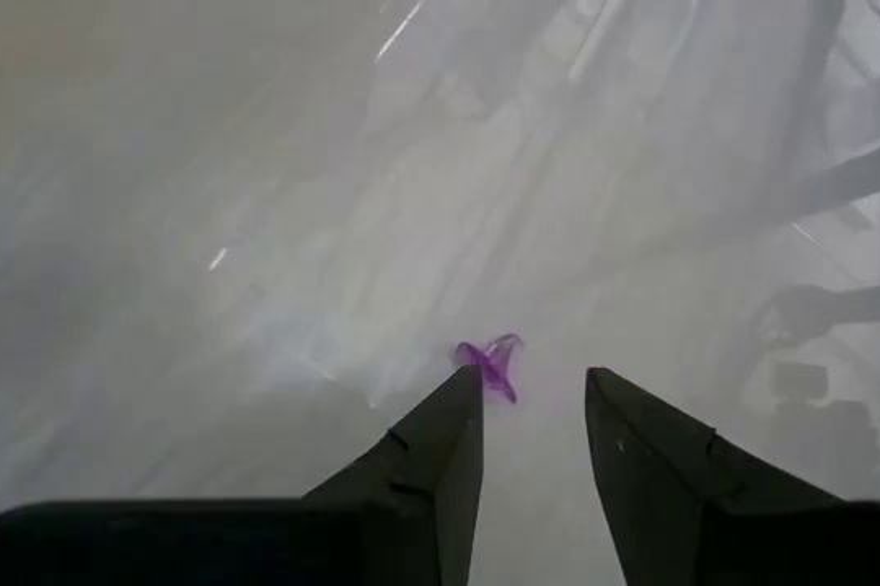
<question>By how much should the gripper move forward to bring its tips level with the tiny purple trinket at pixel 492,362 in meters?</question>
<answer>Close to 0.052 m.</answer>
